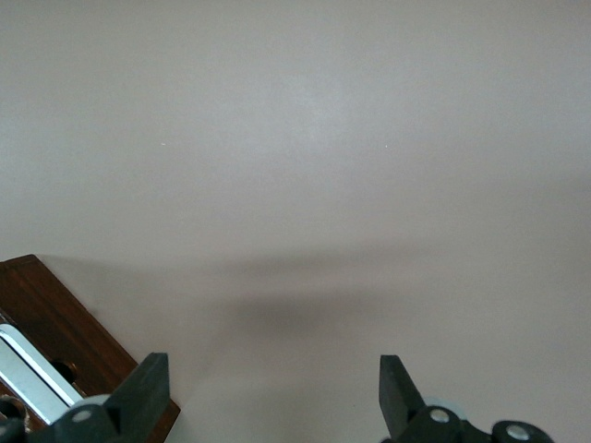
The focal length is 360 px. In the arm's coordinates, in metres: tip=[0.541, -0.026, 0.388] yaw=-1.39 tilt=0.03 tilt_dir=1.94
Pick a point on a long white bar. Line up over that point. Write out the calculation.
Long white bar: pixel (32, 375)
Going straight down, the gripper lands at: (296, 216)
Gap right in the image ≈ -0.309 m
Gap up in the image ≈ -0.163 m
Image right, in the arm's axes = (cos(yaw), sin(yaw)) = (cos(-1.39), sin(-1.39)) = (0.180, -0.984)
Image up, in the arm's axes = (-sin(yaw), cos(yaw)) = (0.984, 0.180)
Move = gap right × image right + gap up × image up = -0.309 × (0.180, -0.984) + (-0.163) × (0.984, 0.180) = (-0.216, 0.275) m
New position = tip + move = (0.541, -0.026) + (-0.216, 0.275) = (0.325, 0.249) m
Distance to move = √((-0.216)² + 0.275²) = 0.350 m
Lined up already (within 0.02 m)? 0.350 ≥ 0.02, so no
